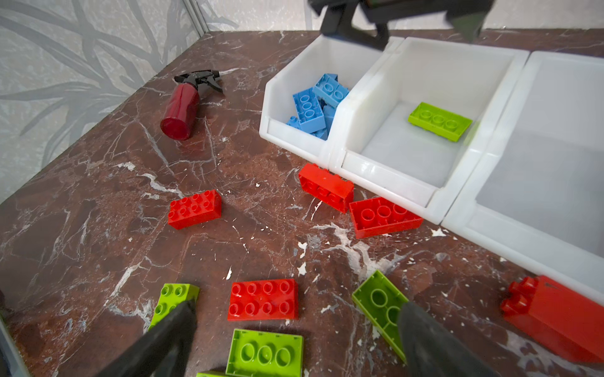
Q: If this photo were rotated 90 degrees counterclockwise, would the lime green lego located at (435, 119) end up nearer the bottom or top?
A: top
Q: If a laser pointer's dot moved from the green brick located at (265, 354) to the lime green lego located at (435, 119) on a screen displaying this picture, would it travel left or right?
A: right
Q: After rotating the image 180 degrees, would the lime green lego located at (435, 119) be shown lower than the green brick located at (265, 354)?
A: yes
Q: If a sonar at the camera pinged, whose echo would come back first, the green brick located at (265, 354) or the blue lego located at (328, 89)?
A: the green brick
